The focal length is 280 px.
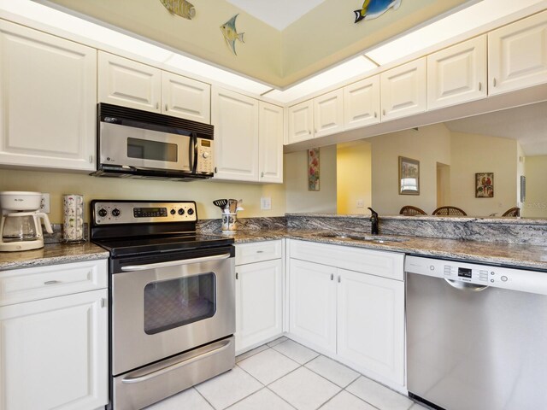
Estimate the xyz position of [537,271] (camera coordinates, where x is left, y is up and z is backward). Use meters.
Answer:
(-1.11, -0.28, -1.17)

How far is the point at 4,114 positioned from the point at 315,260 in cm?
204

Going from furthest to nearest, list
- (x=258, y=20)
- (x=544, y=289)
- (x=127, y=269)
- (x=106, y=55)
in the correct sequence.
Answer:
(x=258, y=20) → (x=106, y=55) → (x=127, y=269) → (x=544, y=289)

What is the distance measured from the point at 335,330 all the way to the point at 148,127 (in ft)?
6.24

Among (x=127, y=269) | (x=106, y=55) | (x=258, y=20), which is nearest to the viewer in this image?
(x=127, y=269)

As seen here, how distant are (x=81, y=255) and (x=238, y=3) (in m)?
2.20

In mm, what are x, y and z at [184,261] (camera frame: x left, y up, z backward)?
(530, -337, -1659)

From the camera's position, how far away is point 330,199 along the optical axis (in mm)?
3084

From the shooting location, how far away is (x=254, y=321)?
6.95ft

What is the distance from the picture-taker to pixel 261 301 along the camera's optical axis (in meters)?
2.16

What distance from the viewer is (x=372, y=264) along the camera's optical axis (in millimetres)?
1731

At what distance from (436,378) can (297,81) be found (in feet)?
7.28

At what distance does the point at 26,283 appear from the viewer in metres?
1.24

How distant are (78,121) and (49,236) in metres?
0.74

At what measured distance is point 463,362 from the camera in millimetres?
1390

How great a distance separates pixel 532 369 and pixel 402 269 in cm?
64

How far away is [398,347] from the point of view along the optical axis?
1628 millimetres

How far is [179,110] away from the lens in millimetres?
2051

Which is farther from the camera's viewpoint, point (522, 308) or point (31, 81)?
point (31, 81)

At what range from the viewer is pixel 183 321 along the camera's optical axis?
1.69 meters

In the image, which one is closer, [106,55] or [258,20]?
[106,55]

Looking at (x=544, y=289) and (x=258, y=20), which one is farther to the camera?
(x=258, y=20)

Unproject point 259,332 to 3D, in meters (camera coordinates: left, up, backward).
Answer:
(0.11, -0.98, -2.15)
